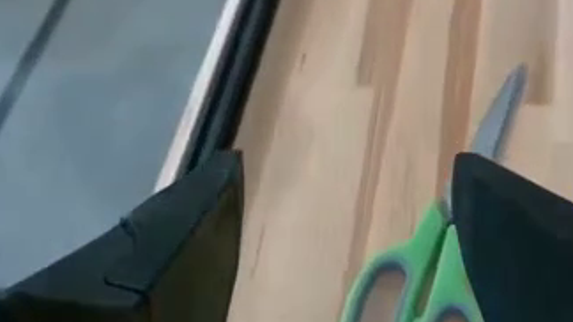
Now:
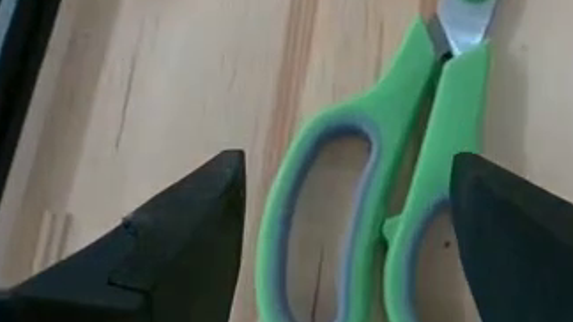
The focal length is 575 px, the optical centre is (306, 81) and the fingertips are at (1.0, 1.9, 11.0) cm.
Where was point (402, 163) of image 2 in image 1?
[424, 285]
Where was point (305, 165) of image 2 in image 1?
[366, 288]
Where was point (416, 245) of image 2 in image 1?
out of view
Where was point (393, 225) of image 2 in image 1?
out of view
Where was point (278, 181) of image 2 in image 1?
[349, 299]
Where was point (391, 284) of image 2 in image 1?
out of view
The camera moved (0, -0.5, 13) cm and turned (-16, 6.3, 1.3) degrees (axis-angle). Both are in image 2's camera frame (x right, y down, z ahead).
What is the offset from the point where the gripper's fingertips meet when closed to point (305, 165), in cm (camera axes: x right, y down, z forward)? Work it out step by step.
Same point in image 1: (366, 288)
Lens distortion: small
With the camera's turn undone = (366, 288) rotated by (16, -6.3, -1.3) degrees = (303, 118)
Parallax in y = 118 - 165 = -47 px
Pixels from centre = 118 - 81 = 37 px
Depth = (focal length × move down - pixels from centre × move ahead) / parallax = (575 × (-0.5) - 37 × 13) / (-47) = (-287.5 - 481) / (-47) = -768.5 / (-47) = 16.4 cm
Right of the camera = (x - centre x) × depth / focal length = (305 - 306) × 16.4 / 575 = 0.0 cm
Down from the camera = (y - centre y) × depth / focal length = (165 - 81) × 16.4 / 575 = 2.4 cm
Offset = (right, down, depth) - fingertips = (0.0, 2.4, 16.4) - (1.0, 1.9, 11.0) = (-1.0, 0.5, 5.4) cm
Is that point where the fingertips would close? no
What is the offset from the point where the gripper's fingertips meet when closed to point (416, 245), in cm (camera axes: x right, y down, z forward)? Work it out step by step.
Same point in image 1: out of view, so can't triangulate
Depth ≈ 14.5 cm
Right of the camera = (x - centre x) × depth / focal length = (416 - 306) × 14.5 / 575 = 2.8 cm
Down from the camera = (y - centre y) × depth / focal length = (245 - 81) × 14.5 / 575 = 4.1 cm
Offset = (right, down, depth) - fingertips = (2.8, 4.1, 14.5) - (1.0, 1.9, 11.0) = (1.8, 2.2, 3.5) cm
Is that point where the fingertips would close? no
